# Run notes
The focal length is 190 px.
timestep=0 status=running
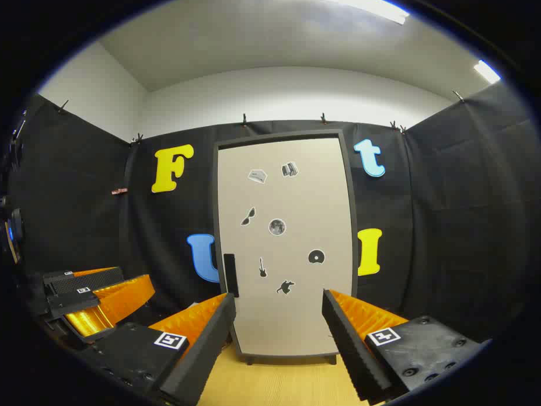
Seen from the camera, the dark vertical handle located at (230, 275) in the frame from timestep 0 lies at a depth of 48.3 centimetres.
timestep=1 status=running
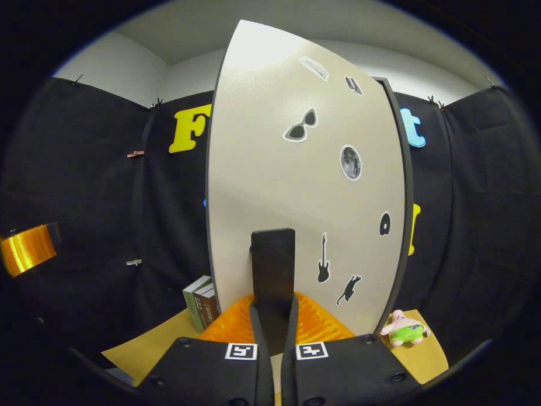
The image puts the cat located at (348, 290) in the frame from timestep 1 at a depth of 18.5 centimetres.
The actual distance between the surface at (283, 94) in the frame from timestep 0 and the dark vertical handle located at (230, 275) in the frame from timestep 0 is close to 174.9 centimetres.
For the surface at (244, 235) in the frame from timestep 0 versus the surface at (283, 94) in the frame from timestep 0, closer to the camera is the surface at (244, 235) in the frame from timestep 0.
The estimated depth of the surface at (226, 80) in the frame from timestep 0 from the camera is 161.7 centimetres.
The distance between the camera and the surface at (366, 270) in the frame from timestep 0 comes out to 104.6 centimetres.
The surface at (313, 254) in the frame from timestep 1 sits 16.2 centimetres from the camera.
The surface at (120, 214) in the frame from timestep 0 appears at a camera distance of 99.3 centimetres.
